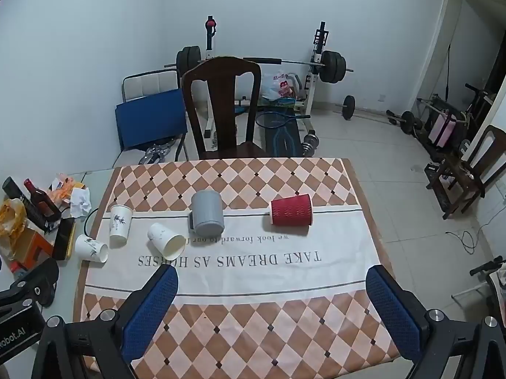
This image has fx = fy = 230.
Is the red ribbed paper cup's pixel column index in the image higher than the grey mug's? yes
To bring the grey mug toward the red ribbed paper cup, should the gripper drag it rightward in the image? yes
